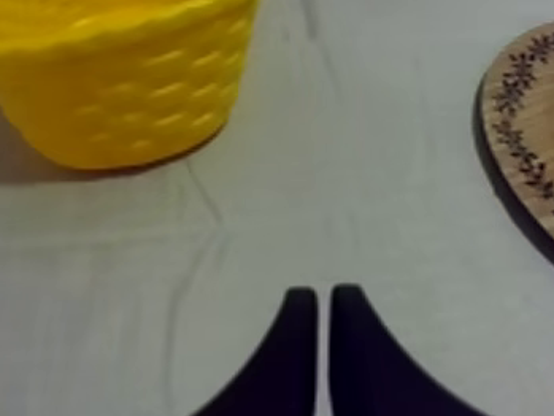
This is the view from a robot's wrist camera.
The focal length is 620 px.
foreground pick, the point at (278, 110) vs the point at (183, 208): The point at (183, 208).
distance from camera to the point at (546, 402): 27.6 cm.
more distant: the point at (486, 167) or the point at (310, 56): The point at (310, 56).
